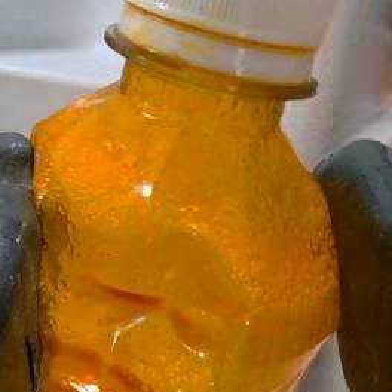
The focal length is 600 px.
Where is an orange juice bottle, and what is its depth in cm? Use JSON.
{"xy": [180, 282], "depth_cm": 7.7}
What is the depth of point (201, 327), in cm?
7.8
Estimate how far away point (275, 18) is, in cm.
7.2
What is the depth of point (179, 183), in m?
0.077
